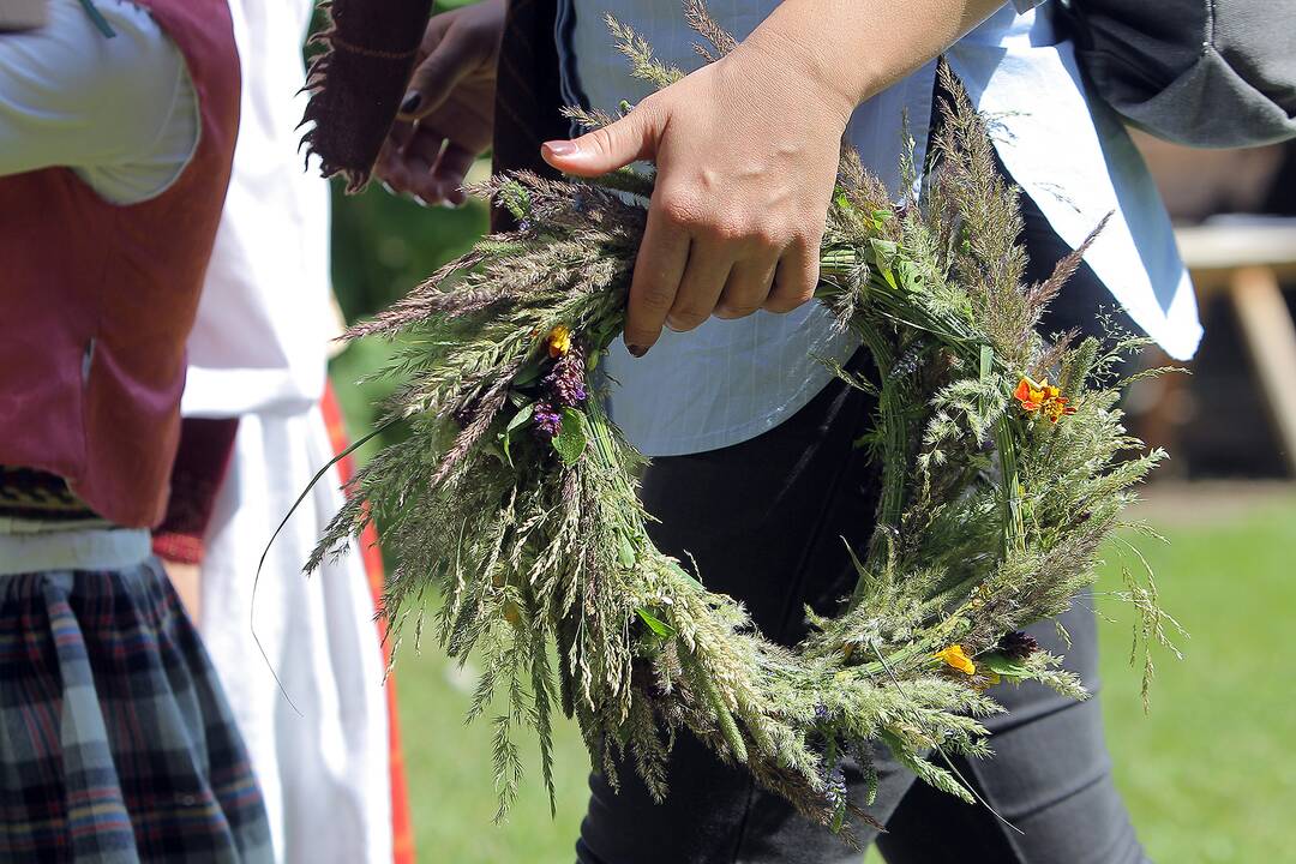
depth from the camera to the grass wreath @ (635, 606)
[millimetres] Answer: 897mm
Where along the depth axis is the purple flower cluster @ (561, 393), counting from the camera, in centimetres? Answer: 90cm
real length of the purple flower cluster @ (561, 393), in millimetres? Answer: 42mm
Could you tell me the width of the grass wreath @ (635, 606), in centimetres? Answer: 36cm
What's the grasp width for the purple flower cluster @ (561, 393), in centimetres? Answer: 2cm
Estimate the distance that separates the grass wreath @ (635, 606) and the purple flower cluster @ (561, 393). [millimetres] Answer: 96mm
